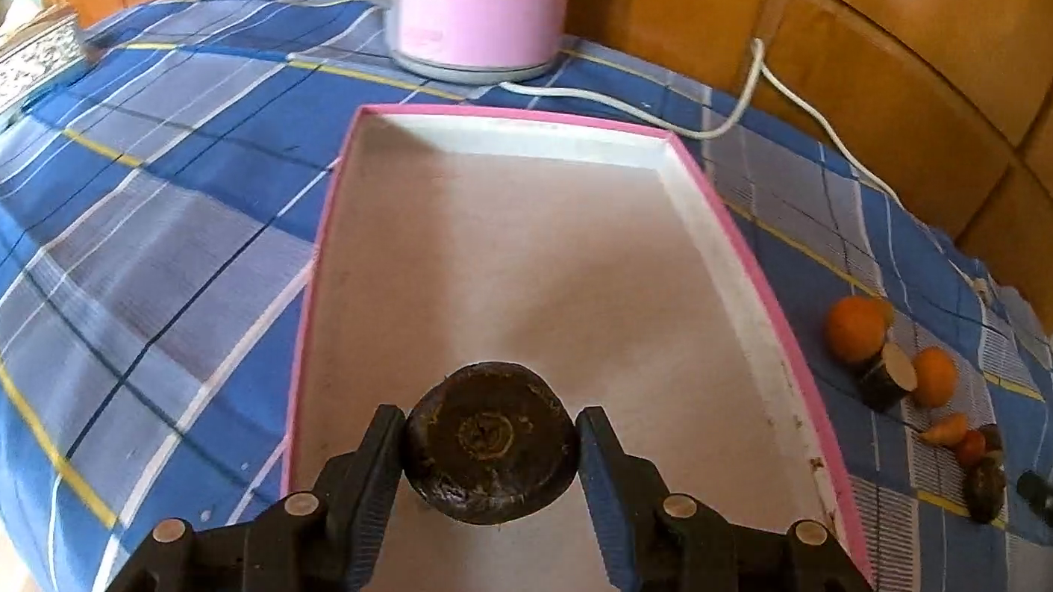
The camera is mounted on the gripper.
Query: I'm wondering whether the dark round fruit located at (x=492, y=464) is less wide than 0.08 m. Write 1 for yes and 0 for no.
Result: 1
Query: Let me know the depth of the blue checked cloth located at (x=142, y=253).
Result: ~0.184 m
Query: Range to the dark round fruit located at (x=492, y=464)?
Result: ~0.101 m
Query: how far apart the pink-rimmed tray located at (x=716, y=208) and the dark round fruit located at (x=492, y=464)
Result: ~0.185 m
